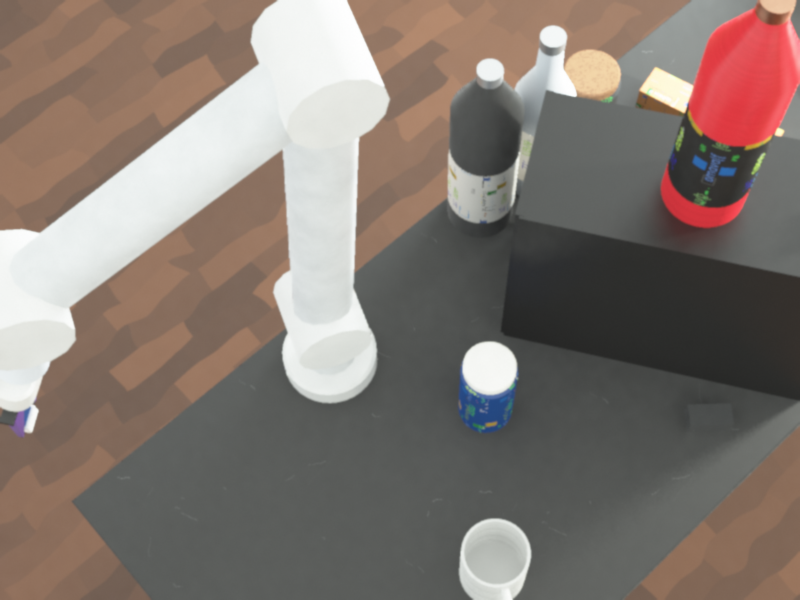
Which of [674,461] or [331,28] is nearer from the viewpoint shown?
[331,28]

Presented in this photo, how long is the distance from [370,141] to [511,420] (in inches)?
43.32

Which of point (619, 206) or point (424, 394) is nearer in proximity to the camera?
point (619, 206)

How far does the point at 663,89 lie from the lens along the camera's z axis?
5.474 feet

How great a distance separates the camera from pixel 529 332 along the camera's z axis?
1.529 m

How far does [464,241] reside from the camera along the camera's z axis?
1617mm

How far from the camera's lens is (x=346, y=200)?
115.6cm

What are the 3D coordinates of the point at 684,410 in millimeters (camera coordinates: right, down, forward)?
(354, 137, 1506)

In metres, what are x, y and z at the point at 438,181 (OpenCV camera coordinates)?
(0.077, -0.238, 2.433)

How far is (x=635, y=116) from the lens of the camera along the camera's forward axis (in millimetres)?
1336

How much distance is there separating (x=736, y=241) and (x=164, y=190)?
601 millimetres

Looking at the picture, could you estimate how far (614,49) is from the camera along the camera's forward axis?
8.415 feet

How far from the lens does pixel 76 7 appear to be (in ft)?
8.686

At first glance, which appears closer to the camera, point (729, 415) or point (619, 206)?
point (619, 206)

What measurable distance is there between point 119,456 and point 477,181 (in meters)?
1.022

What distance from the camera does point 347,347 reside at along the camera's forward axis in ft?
4.615

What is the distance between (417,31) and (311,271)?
57.13 inches
